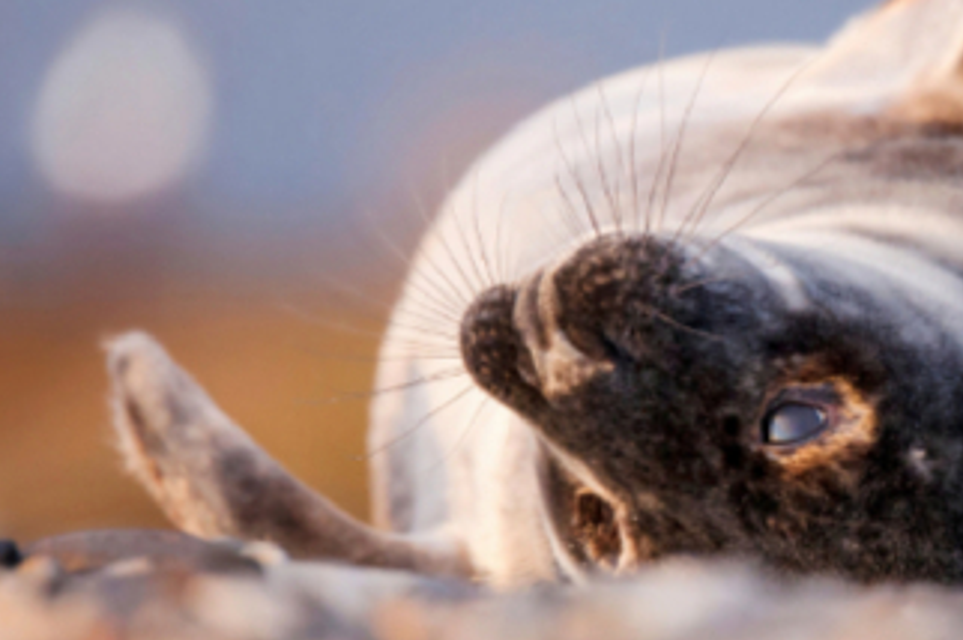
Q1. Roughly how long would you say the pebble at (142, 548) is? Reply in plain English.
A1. Estimated 0.086 meters.

